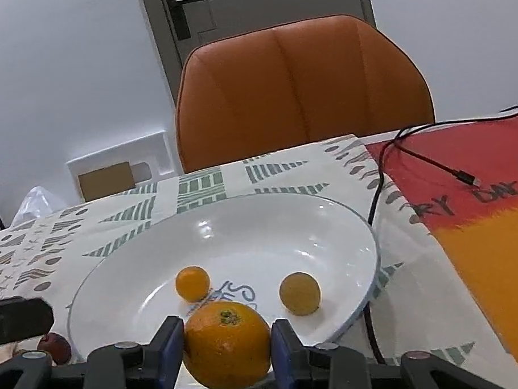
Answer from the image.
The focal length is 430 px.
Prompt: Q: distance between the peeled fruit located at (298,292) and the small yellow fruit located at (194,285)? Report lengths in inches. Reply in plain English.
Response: In the real scene, the peeled fruit located at (298,292) and the small yellow fruit located at (194,285) are separated by 3.0 inches, point to point.

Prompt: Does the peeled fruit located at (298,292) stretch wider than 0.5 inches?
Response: Yes

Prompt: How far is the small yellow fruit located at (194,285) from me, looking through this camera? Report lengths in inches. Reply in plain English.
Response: The distance from the camera to the small yellow fruit located at (194,285) is 11.5 inches.

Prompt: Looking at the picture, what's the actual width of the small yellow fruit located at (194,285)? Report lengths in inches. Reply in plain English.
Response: In reality, the small yellow fruit located at (194,285) is 1.0 inches wide.

